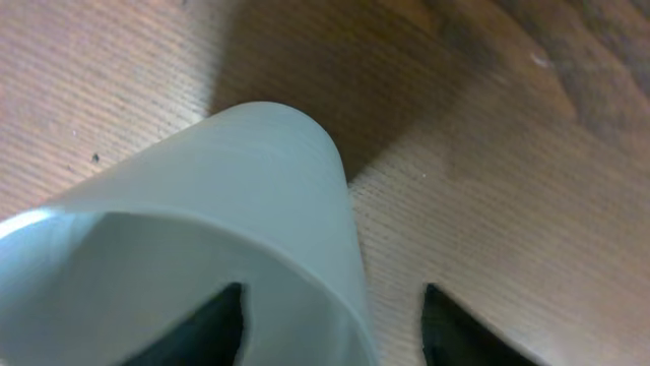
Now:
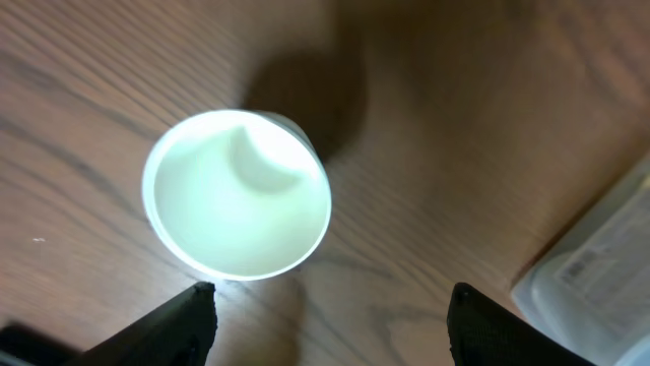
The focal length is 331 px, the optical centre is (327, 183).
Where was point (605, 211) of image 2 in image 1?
out of view
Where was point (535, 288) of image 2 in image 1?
out of view
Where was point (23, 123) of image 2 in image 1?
out of view
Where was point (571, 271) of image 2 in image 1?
out of view
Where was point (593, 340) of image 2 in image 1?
out of view
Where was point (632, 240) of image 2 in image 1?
out of view
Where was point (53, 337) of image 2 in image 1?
out of view
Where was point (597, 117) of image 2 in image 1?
out of view
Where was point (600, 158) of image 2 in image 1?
out of view
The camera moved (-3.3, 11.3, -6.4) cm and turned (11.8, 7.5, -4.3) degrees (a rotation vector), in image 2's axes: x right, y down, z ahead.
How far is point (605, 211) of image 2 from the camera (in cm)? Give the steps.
Match in image 1: out of view, so can't triangulate
Depth by eye ≈ 21.1 cm
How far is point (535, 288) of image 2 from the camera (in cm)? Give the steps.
Match in image 1: out of view, so can't triangulate
Depth by eye ≈ 22.6 cm
